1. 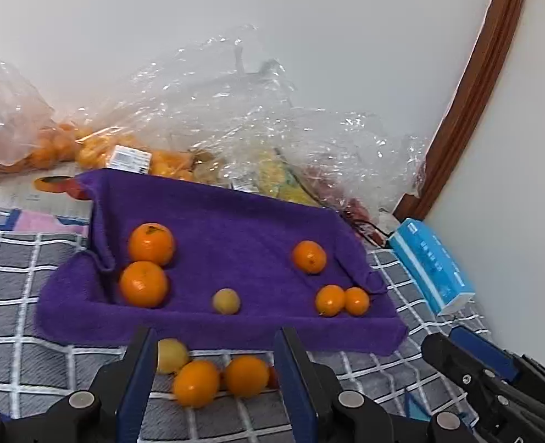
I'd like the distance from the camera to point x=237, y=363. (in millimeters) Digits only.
237
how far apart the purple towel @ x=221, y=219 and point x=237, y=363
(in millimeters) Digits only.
219
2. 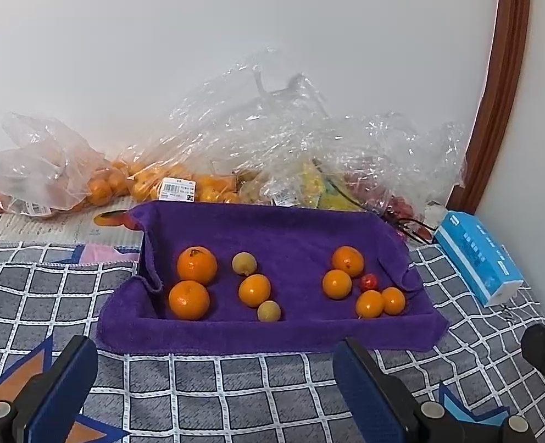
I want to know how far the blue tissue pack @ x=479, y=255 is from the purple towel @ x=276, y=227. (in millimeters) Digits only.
314
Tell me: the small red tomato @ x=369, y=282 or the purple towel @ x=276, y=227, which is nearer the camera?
small red tomato
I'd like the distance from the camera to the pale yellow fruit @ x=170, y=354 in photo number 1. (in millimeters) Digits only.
222
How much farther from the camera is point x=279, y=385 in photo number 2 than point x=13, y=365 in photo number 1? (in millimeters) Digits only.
123
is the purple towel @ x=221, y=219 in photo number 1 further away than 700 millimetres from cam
no
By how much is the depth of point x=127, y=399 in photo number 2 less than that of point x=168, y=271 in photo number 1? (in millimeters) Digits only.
80
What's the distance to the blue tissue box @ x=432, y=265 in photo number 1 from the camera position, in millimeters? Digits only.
478
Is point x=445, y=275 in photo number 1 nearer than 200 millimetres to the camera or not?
no
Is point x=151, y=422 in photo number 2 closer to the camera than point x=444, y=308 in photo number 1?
yes
